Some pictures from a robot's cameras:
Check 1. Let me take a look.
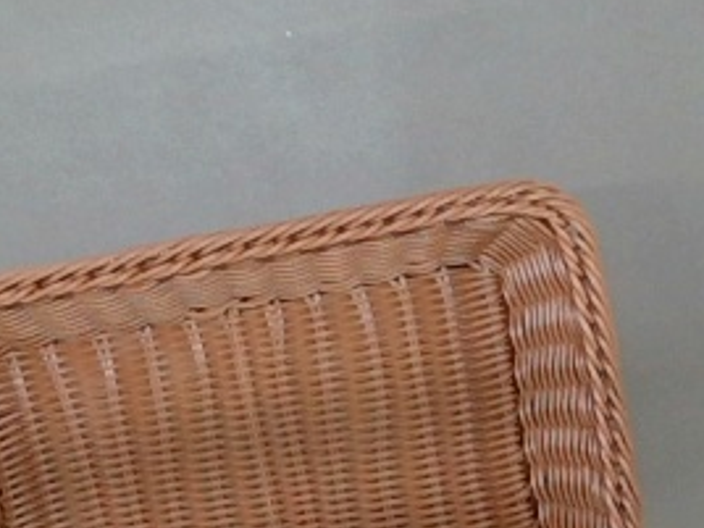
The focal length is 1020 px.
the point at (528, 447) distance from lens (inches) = 19
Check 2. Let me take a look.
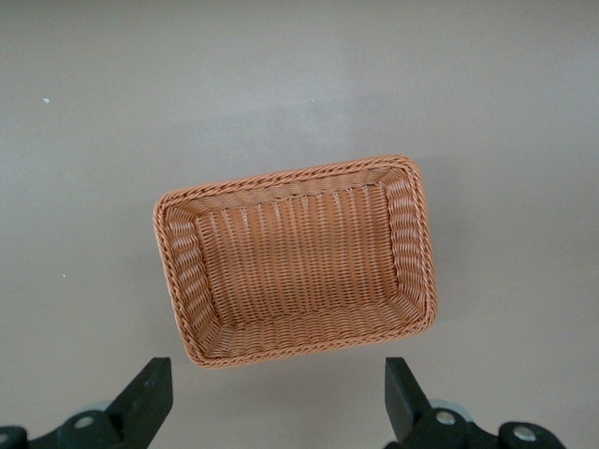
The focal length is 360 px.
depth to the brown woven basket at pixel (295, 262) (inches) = 20
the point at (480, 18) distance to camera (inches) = 18
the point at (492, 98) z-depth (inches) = 19
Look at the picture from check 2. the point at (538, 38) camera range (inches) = 18
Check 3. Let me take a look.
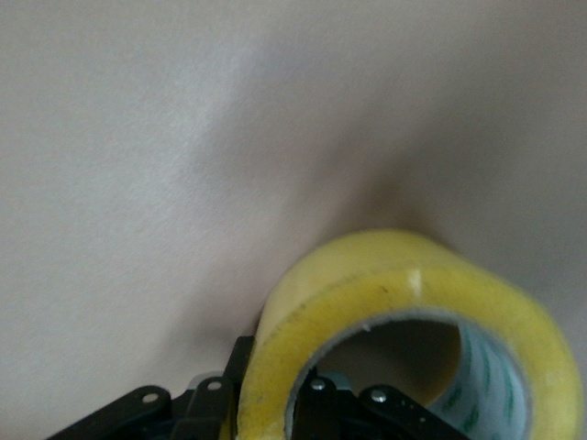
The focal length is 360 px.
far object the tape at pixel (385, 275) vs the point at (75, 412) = point at (75, 412)
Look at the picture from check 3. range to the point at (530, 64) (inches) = 5
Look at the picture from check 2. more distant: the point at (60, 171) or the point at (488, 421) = point at (488, 421)
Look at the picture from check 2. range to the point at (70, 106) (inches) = 18
